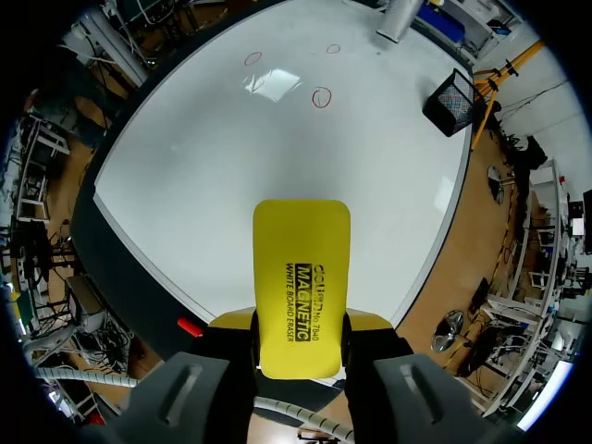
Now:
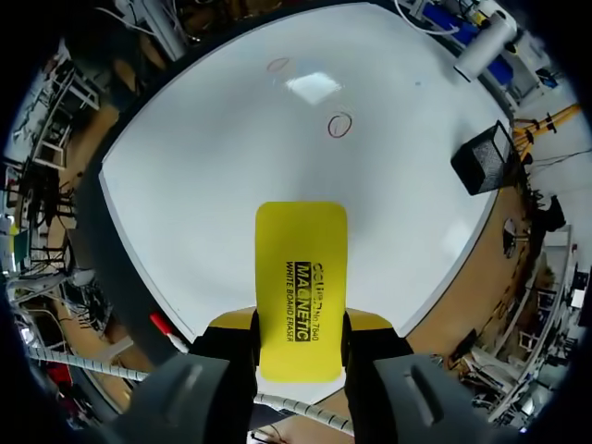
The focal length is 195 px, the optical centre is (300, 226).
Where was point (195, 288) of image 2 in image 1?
[222, 274]
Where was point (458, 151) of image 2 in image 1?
[426, 102]
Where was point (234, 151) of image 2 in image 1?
[233, 137]
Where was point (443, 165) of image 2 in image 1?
[417, 116]
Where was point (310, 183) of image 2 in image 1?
[310, 149]
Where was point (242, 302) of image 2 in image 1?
hidden
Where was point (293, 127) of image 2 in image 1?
[282, 107]
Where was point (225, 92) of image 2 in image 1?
[210, 91]
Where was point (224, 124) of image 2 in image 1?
[217, 117]
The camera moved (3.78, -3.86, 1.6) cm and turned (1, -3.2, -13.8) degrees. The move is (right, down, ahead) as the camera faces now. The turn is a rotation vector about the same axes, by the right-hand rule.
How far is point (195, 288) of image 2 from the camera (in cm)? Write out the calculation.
Same point in image 1: (222, 274)
Lens distortion: too large to triangulate
Estimated depth ~ 21.6 cm
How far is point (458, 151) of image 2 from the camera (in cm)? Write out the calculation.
Same point in image 1: (426, 102)
Lens distortion: too large to triangulate
Estimated depth ~ 22.5 cm
